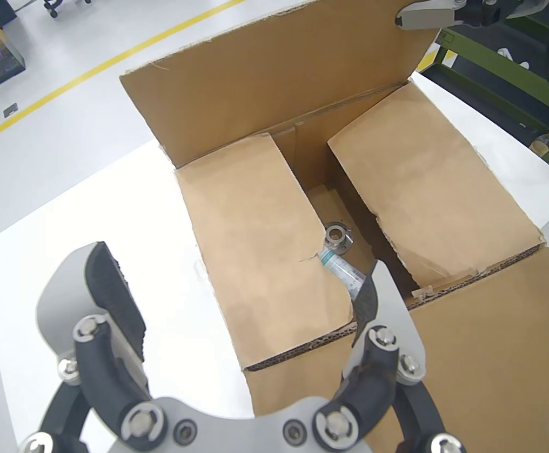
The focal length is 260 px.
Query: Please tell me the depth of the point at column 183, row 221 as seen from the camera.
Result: approx. 45.8 cm
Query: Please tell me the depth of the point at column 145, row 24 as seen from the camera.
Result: approx. 204.7 cm
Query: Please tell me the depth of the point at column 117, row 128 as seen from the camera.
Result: approx. 147.9 cm
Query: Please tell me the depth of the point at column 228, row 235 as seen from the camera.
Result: approx. 26.1 cm
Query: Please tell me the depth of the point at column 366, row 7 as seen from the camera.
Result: approx. 23.3 cm
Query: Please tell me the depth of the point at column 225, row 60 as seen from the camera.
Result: approx. 22.2 cm
